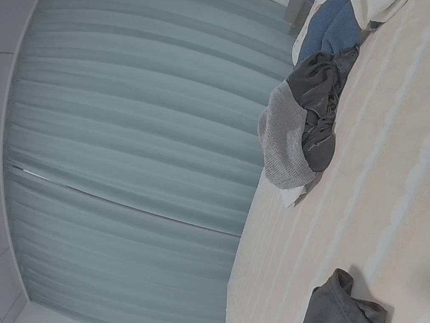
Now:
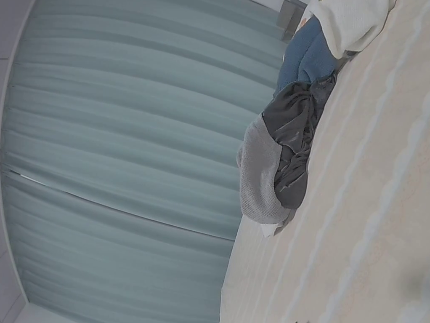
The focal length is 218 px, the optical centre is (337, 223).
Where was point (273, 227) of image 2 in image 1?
[296, 192]
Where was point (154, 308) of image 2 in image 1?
[159, 306]
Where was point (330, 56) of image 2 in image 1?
[355, 27]
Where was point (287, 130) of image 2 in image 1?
[312, 95]
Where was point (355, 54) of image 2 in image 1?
[379, 25]
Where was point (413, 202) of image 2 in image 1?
out of view
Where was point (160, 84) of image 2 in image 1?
[167, 77]
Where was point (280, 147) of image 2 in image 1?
[305, 111]
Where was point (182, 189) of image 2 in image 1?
[189, 183]
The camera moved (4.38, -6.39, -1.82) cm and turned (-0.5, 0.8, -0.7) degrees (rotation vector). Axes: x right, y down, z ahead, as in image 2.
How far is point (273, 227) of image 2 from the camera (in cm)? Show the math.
Same point in image 1: (296, 192)
Lens distortion: small
With the camera's turn undone = (296, 192) rotated by (0.5, -0.8, 0.7) degrees = (293, 189)
Shift in y = 189 - 227 = -38 px
Pixels from centre = 189 - 223 = -34 px
Depth = (focal length * move down - pixels from centre * move ahead) / shift = (218 * (-6.39) - (-34) * (-1.82)) / (-38) = (-1393.02 - 61.88) / (-38) = -1454.9 / (-38) = 38.3 cm
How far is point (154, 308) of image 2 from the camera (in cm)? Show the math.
Same point in image 1: (159, 306)
Lens distortion: too large to triangulate
Depth ~ 165.1 cm
